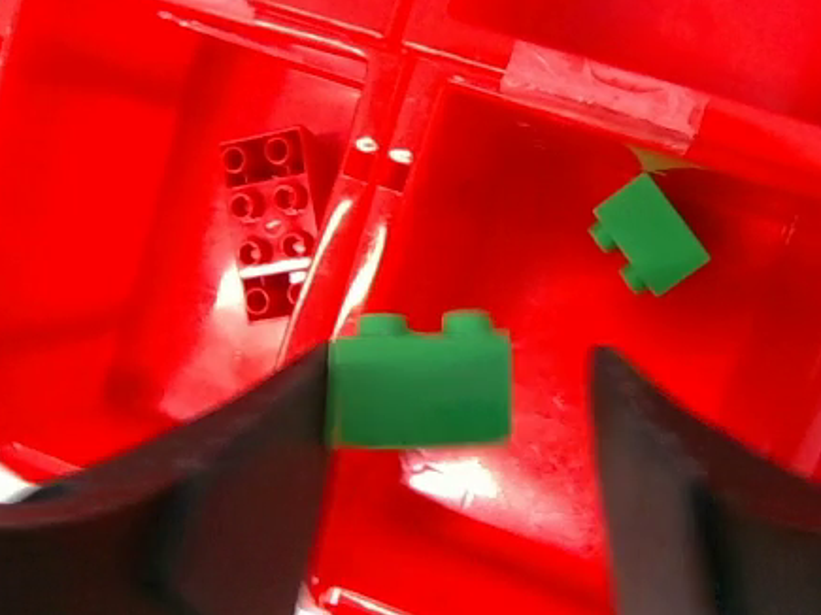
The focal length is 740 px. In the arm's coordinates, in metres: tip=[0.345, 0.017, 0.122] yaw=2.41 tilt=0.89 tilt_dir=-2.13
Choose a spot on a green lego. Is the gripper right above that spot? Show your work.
Green lego: pixel (421, 378)
Going straight down, the gripper lands at: (462, 363)
Gap right in the picture ≈ -0.001 m
Gap up in the picture ≈ 0.001 m
Picture right, in the arm's axes = (cos(yaw), sin(yaw)) = (cos(2.41), sin(2.41)) = (-0.744, 0.668)
Picture up, in the arm's axes = (-sin(yaw), cos(yaw)) = (-0.668, -0.744)
Move = gap right * picture right + gap up * picture up = -0.001 * (-0.744, 0.668) + 0.001 * (-0.668, -0.744) = (0.000, -0.001) m
New position = tip + move = (0.345, 0.017) + (0.000, -0.001) = (0.345, 0.016) m
Distance to move = sqrt(0.000^2 + (-0.001)^2) = 0.001 m
Lined up (within 0.02 m)? 0.001 < 0.02, so yes
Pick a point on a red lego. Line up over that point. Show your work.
Red lego: pixel (270, 219)
Going straight down, the gripper lands at: (462, 363)
Gap right in the picture ≈ -0.086 m
Gap up in the picture ≈ 0.036 m
Picture right, in the arm's axes = (cos(yaw), sin(yaw)) = (cos(2.41), sin(2.41)) = (-0.744, 0.668)
Picture up, in the arm's axes = (-sin(yaw), cos(yaw)) = (-0.668, -0.744)
Move = gap right * picture right + gap up * picture up = -0.086 * (-0.744, 0.668) + 0.036 * (-0.668, -0.744) = (0.040, -0.084) m
New position = tip + move = (0.345, 0.017) + (0.040, -0.084) = (0.385, -0.067) m
Distance to move = sqrt(0.040^2 + (-0.084)^2) = 0.093 m
Lined up already (within 0.02 m)? 0.093 >= 0.02, so no
